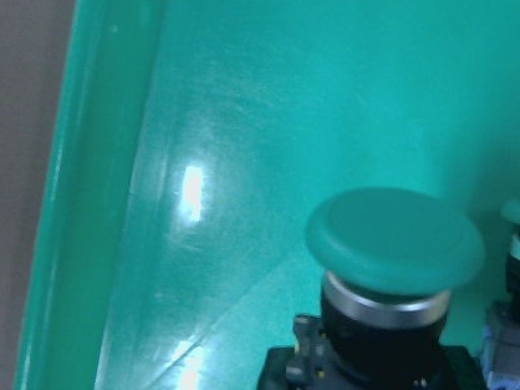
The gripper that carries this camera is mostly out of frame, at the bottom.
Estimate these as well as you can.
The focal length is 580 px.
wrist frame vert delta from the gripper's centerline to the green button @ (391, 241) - Up 1.8 in
